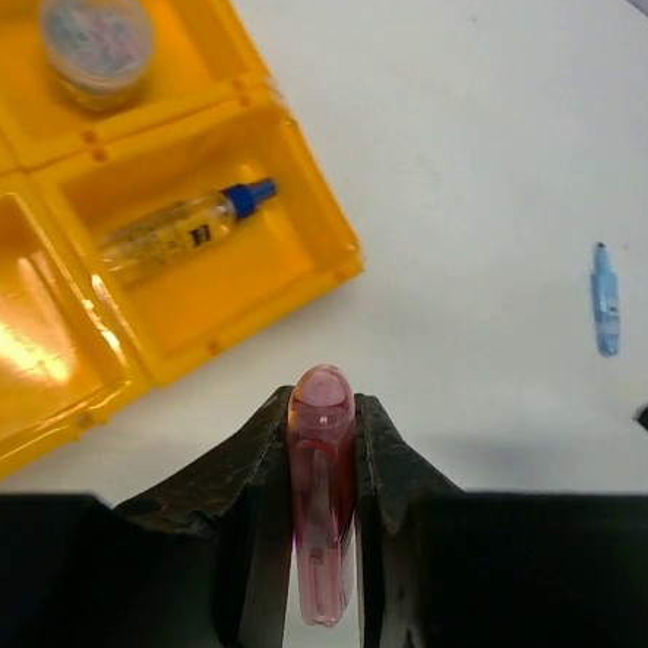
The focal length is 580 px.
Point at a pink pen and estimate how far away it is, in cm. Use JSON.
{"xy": [321, 496], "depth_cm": 11.5}
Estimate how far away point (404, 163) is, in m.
0.471
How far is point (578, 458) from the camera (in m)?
0.538
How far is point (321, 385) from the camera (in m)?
0.118
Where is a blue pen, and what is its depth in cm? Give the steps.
Position in the image: (606, 297)
Edges: (602, 243), (609, 357)
Apparent span = sqrt((609 - 602)^2 + (357 - 243)^2) = 114 px
Real span ≈ 11.6 cm
Distance from the camera = focal length * real span / apparent span = 580 * 11.6 / 114 = 59.0 cm
